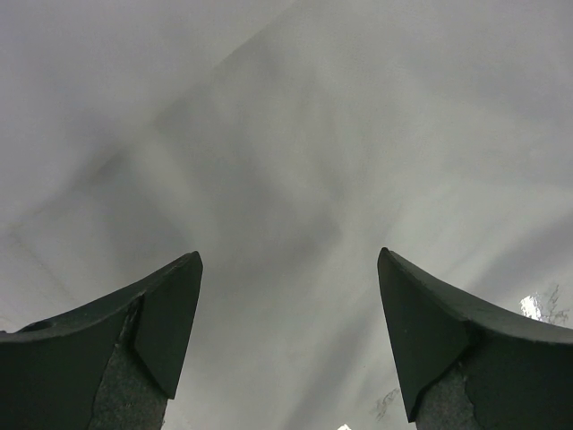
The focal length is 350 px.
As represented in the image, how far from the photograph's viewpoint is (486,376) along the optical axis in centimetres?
6.7

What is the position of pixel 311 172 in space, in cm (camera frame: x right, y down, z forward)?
(0.9, -2.0, 16.3)

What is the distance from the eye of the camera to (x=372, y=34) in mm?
153

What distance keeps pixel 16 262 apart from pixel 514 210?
0.805ft

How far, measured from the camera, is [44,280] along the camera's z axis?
15.0cm

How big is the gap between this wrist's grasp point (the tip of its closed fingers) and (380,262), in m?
0.040

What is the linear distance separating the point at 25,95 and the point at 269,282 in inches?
4.97

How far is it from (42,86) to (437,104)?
0.168 m

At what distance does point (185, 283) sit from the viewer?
0.128 meters

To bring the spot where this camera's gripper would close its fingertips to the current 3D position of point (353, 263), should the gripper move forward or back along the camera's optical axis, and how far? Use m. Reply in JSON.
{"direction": "forward", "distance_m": 0.031}

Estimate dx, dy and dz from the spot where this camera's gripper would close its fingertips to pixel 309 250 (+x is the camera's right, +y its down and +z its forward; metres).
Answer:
(0.010, -0.002, 0.024)

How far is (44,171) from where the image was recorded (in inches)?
5.47

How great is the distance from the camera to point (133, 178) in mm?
147

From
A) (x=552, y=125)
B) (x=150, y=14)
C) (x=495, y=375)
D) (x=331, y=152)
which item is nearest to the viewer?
(x=495, y=375)

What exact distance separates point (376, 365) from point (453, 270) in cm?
7.0

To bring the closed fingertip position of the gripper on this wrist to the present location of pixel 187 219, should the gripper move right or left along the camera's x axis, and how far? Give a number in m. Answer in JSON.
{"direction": "left", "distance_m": 0.045}

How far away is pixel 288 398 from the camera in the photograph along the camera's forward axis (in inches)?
7.65

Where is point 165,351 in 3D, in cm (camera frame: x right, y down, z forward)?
(-3.9, 4.2, 10.8)

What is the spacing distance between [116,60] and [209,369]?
0.148m

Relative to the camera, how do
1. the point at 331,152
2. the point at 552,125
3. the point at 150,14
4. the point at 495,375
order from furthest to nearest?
1. the point at 552,125
2. the point at 331,152
3. the point at 150,14
4. the point at 495,375

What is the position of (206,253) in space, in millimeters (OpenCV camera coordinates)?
(-39, 17, 162)

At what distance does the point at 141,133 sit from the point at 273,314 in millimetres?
105

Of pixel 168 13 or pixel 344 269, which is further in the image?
pixel 344 269

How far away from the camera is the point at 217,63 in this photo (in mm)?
142

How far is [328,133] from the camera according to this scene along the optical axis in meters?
0.160

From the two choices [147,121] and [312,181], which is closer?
[147,121]

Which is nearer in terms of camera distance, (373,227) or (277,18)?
(277,18)
